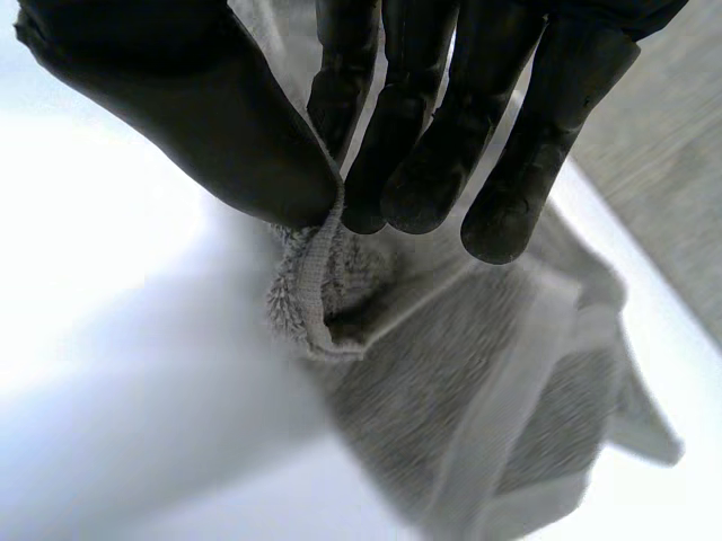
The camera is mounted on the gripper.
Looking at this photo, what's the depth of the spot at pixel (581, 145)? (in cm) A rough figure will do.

65cm

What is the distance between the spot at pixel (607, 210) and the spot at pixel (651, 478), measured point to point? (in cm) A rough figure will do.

41cm

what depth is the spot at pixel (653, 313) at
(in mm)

482mm

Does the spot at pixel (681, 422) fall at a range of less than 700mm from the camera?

yep

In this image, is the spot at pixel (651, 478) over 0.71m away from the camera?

nope

